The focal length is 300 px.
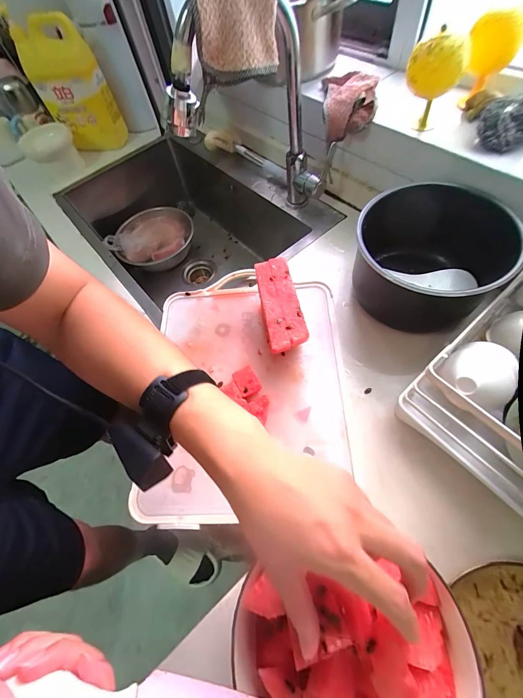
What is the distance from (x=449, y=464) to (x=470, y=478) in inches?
1.01

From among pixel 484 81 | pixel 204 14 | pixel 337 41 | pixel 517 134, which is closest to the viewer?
pixel 204 14

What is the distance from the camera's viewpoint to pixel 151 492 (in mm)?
402

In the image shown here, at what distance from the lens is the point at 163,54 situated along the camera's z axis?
1.658 feet

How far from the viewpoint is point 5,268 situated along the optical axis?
0.226 meters

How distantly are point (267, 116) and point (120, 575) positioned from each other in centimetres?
143.7

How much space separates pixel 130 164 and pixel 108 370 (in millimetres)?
958

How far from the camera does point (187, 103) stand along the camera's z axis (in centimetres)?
45.7

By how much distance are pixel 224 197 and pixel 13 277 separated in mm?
890

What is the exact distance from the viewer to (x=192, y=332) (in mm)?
528

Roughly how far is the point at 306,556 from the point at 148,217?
1.032 meters

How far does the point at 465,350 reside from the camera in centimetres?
37.7

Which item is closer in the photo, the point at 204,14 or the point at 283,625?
the point at 283,625

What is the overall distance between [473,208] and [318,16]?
0.458 meters

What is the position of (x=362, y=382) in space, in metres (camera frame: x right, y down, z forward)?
(0.157, 0.052, 0.462)

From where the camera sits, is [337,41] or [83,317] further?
[337,41]

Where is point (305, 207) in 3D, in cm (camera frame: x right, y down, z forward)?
(10.2, -32.5, 68.5)

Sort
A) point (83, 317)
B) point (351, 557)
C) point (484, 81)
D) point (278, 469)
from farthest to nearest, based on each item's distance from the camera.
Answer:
point (484, 81) → point (83, 317) → point (278, 469) → point (351, 557)

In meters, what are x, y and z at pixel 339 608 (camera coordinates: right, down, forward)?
(0.062, 0.204, 0.234)

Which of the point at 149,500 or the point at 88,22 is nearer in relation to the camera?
the point at 149,500

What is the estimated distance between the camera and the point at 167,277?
93.5cm

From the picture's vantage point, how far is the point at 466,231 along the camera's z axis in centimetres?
49.7

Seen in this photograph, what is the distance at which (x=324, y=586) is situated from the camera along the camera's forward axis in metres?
0.236
